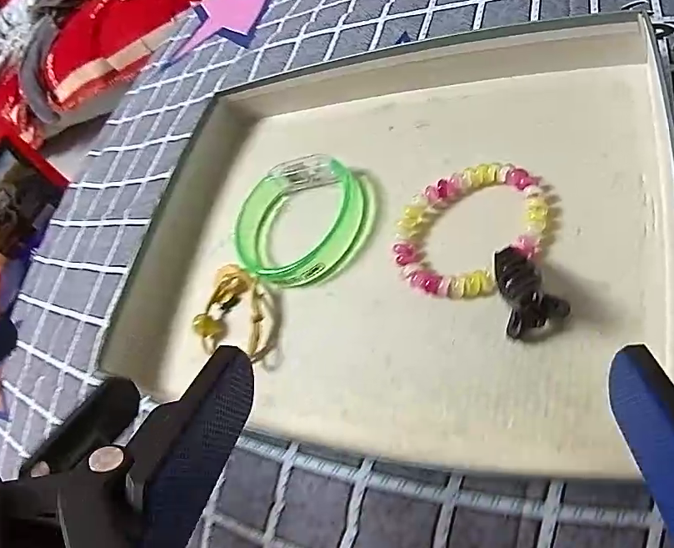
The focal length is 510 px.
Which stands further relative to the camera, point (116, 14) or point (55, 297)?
point (116, 14)

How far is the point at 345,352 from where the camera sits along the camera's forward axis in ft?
0.77

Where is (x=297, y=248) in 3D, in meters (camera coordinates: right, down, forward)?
(-0.022, -0.013, 0.280)

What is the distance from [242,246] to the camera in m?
0.28

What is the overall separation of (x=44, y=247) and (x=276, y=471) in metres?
0.39

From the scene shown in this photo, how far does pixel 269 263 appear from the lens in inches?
11.27

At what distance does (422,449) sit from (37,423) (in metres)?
0.33

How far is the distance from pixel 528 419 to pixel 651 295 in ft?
0.23

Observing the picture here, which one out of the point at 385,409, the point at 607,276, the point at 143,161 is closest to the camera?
the point at 607,276

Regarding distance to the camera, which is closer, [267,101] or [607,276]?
[607,276]

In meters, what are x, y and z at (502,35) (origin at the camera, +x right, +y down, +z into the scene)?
(0.084, -0.124, 0.236)

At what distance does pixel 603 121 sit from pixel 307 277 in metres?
0.17

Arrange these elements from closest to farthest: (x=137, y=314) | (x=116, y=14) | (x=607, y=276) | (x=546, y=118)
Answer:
(x=607, y=276) → (x=546, y=118) → (x=137, y=314) → (x=116, y=14)

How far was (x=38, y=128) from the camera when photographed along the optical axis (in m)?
1.81

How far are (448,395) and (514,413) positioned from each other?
28 millimetres

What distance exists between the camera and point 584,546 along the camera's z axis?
149mm

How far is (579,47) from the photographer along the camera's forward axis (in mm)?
224

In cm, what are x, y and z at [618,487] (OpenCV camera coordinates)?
(9.6, 8.0, 15.2)

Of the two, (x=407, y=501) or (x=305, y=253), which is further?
(x=305, y=253)

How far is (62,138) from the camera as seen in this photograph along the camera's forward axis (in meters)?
2.01

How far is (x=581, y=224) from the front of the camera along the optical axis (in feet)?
0.66

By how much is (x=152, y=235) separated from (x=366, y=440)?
19.1 centimetres

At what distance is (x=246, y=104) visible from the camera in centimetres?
35.2
